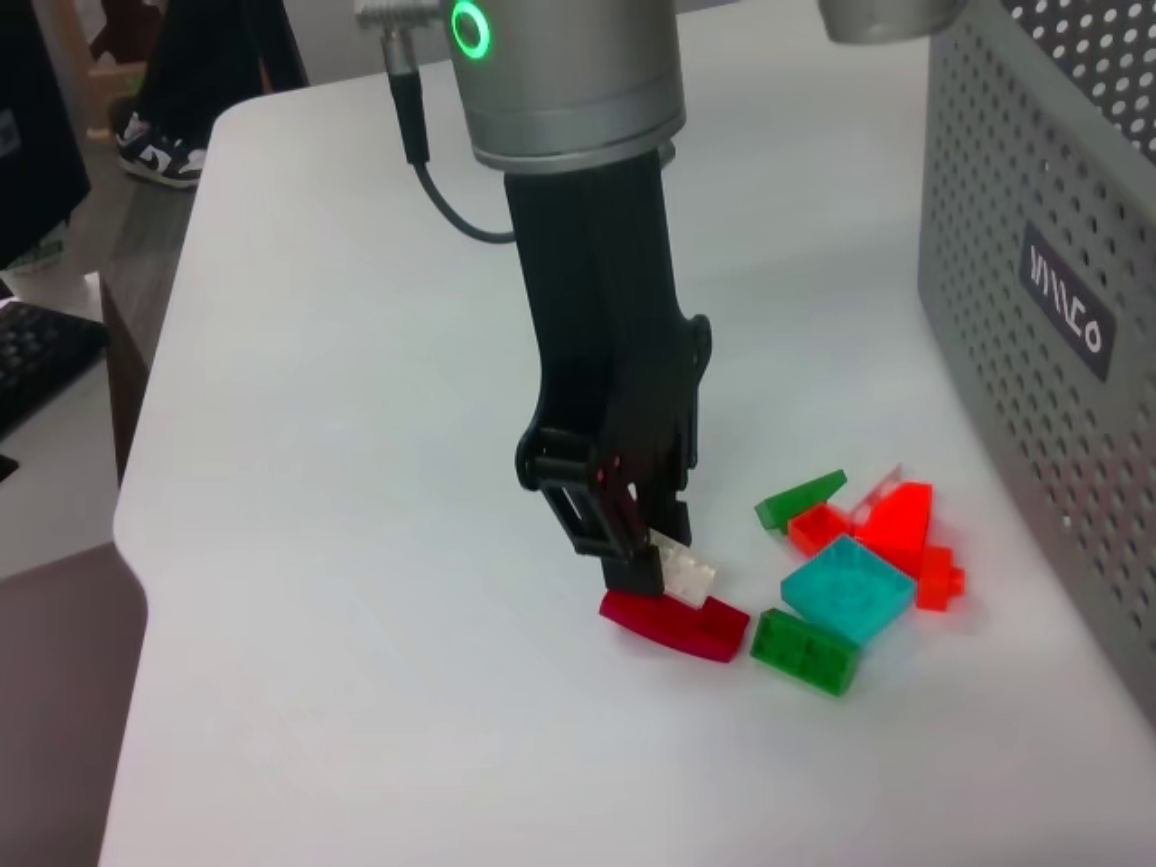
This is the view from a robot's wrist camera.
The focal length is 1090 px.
The estimated width of the block near (x=813, y=654) is 1.7 cm.
The overall length of the block near (x=813, y=654) works out to 3.4 cm.
The block near (x=813, y=654) is at a depth of 34.9 cm.
